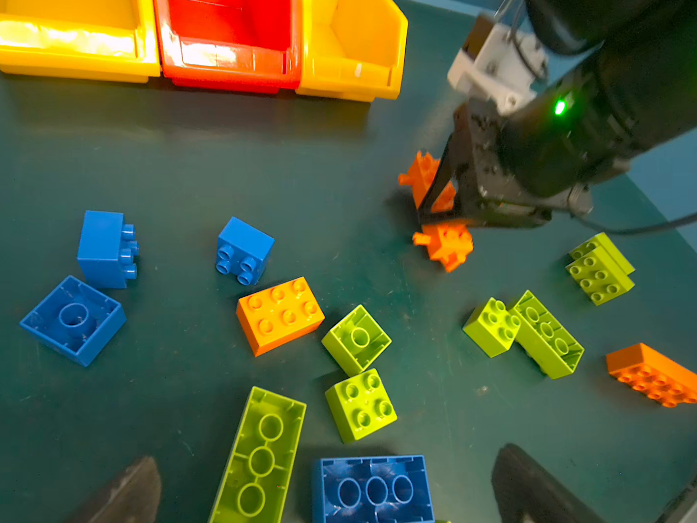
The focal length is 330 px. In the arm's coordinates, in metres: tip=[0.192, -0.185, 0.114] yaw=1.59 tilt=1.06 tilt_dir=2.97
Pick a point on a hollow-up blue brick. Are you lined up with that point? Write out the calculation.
Hollow-up blue brick: pixel (78, 318)
Going straight down, the gripper lands at: (260, 476)
Gap right in the picture ≈ -0.103 m
Gap up in the picture ≈ 0.068 m
Picture right, in the arm's axes = (cos(yaw), sin(yaw)) = (cos(1.59), sin(1.59)) = (-0.019, 1.000)
Picture up, in the arm's axes = (-sin(yaw), cos(yaw)) = (-1.000, -0.019)
Move = gap right * picture right + gap up * picture up = -0.103 * (-0.019, 1.000) + 0.068 * (-1.000, -0.019) = (-0.066, -0.104) m
New position = tip + move = (0.192, -0.185) + (-0.066, -0.104) = (0.126, -0.289) m
Length of the move = sqrt((-0.066)^2 + (-0.104)^2) = 0.123 m
Lined up (within 0.02 m)? 0.123 >= 0.02, so no
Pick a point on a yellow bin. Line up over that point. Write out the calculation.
Yellow bin: pixel (16, 25)
Going straight down, the gripper lands at: (260, 476)
Gap right in the picture ≈ -0.187 m
Gap up in the picture ≈ 0.240 m
Picture right, in the arm's axes = (cos(yaw), sin(yaw)) = (cos(1.59), sin(1.59)) = (-0.019, 1.000)
Picture up, in the arm's axes = (-sin(yaw), cos(yaw)) = (-1.000, -0.019)
Move = gap right * picture right + gap up * picture up = -0.187 * (-0.019, 1.000) + 0.240 * (-1.000, -0.019) = (-0.236, -0.192) m
New position = tip + move = (0.192, -0.185) + (-0.236, -0.192) = (-0.044, -0.377) m
Length of the move = sqrt((-0.236)^2 + (-0.192)^2) = 0.304 m
Already lined up (within 0.02 m)? 0.304 >= 0.02, so no
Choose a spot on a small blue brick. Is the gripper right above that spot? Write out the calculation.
Small blue brick: pixel (245, 244)
Going straight down, the gripper lands at: (260, 476)
Gap right in the picture ≈ -0.022 m
Gap up in the picture ≈ 0.117 m
Picture right, in the arm's axes = (cos(yaw), sin(yaw)) = (cos(1.59), sin(1.59)) = (-0.019, 1.000)
Picture up, in the arm's axes = (-sin(yaw), cos(yaw)) = (-1.000, -0.019)
Move = gap right * picture right + gap up * picture up = -0.022 * (-0.019, 1.000) + 0.117 * (-1.000, -0.019) = (-0.117, -0.024) m
New position = tip + move = (0.192, -0.185) + (-0.117, -0.024) = (0.075, -0.209) m
Length of the move = sqrt((-0.117)^2 + (-0.024)^2) = 0.119 m
Lined up (within 0.02 m)? 0.119 >= 0.02, so no
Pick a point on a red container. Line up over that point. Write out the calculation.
Red container: pixel (229, 15)
Going straight down, the gripper lands at: (260, 476)
Gap right in the picture ≈ -0.071 m
Gap up in the picture ≈ 0.418 m
Picture right, in the arm's axes = (cos(yaw), sin(yaw)) = (cos(1.59), sin(1.59)) = (-0.019, 1.000)
Picture up, in the arm's axes = (-sin(yaw), cos(yaw)) = (-1.000, -0.019)
Move = gap right * picture right + gap up * picture up = -0.071 * (-0.019, 1.000) + 0.418 * (-1.000, -0.019) = (-0.417, -0.079) m
New position = tip + move = (0.192, -0.185) + (-0.417, -0.079) = (-0.225, -0.264) m
Length of the move = sqrt((-0.417)^2 + (-0.079)^2) = 0.424 m
Already lined up (within 0.02 m)? 0.424 >= 0.02, so no
